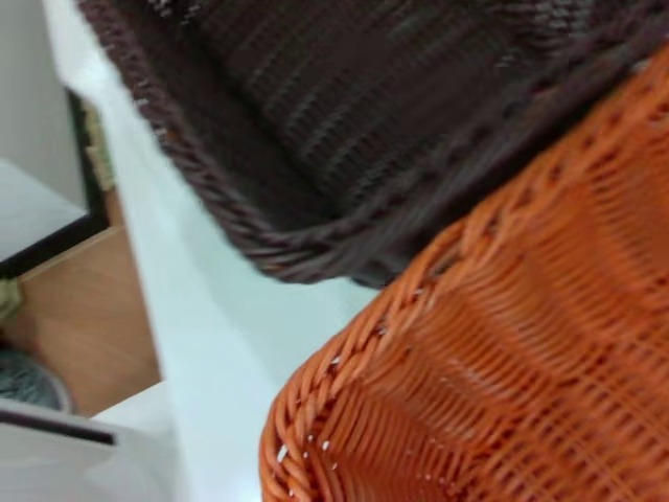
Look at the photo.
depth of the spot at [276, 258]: 20 centimeters
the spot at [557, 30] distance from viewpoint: 29 centimeters
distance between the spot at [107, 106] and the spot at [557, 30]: 26 centimeters
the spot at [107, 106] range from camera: 39 centimeters
